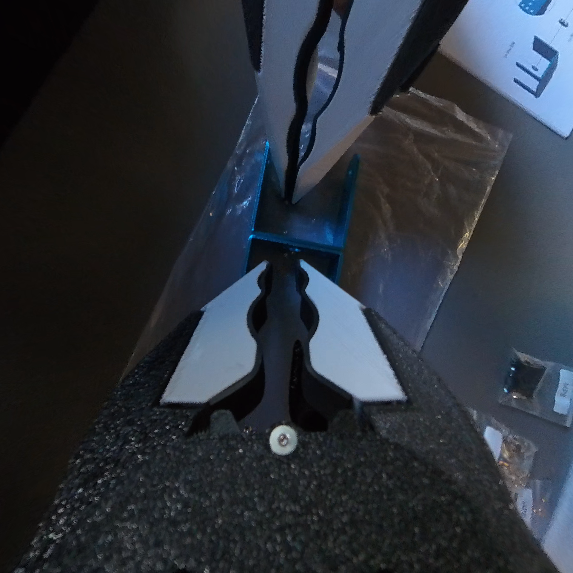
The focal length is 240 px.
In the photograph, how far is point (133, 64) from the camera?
160 millimetres

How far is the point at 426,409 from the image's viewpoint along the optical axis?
0.061 metres

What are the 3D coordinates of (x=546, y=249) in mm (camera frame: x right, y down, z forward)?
(191, -28, 177)

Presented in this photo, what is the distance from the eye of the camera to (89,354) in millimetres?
153

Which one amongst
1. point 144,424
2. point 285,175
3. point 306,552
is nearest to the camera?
point 306,552

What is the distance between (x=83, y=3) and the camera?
157 mm

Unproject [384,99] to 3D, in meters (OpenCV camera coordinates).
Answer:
(0.043, -0.082, 0.105)

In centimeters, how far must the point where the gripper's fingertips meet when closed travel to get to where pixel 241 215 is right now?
4.6

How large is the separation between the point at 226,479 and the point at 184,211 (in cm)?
15.5

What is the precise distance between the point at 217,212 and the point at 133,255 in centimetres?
6.1

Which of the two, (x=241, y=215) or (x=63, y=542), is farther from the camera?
(x=241, y=215)

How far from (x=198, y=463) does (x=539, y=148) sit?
0.916 feet

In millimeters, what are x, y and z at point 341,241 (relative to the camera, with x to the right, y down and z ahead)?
(34, -28, 149)

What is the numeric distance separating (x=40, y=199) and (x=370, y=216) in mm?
218

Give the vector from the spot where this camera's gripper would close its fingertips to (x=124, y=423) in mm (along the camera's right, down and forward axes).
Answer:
(-39, 48, -94)

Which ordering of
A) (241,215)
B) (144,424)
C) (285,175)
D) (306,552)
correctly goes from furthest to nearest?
(241,215)
(285,175)
(144,424)
(306,552)

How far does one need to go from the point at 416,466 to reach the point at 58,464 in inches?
8.29

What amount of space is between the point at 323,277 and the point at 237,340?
0.175 ft

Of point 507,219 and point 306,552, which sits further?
point 507,219

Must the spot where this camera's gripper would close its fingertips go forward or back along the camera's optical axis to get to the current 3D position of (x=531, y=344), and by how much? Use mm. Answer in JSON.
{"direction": "forward", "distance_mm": 22}

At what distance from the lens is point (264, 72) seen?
0.114 m

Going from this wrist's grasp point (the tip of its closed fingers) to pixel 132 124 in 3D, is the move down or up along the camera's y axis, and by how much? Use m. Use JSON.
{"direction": "up", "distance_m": 0.092}

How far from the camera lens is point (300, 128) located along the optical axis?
135mm

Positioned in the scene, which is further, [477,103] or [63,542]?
[477,103]

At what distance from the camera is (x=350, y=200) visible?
0.149 meters

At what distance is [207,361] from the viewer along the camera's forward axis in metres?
0.074

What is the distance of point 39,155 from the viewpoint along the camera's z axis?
0.507ft
